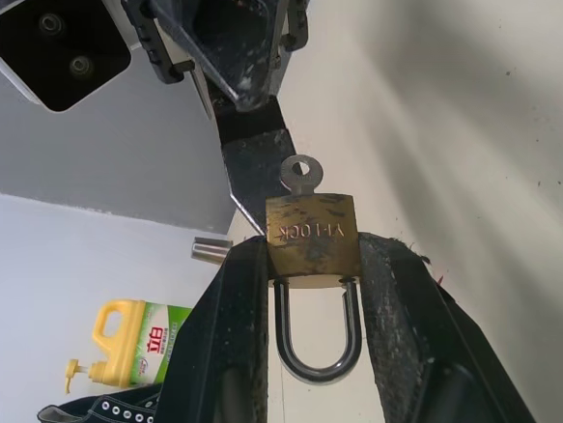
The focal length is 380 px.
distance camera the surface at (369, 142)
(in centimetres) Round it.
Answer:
Estimated at 27 cm.
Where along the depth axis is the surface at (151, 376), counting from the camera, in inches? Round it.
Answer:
Around 24 in.
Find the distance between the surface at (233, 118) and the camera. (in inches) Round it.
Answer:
Somewhere near 5 in.
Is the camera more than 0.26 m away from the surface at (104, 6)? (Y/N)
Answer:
N
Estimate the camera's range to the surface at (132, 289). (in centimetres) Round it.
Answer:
Approximately 79 cm.
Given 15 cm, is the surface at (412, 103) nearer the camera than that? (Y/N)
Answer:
N
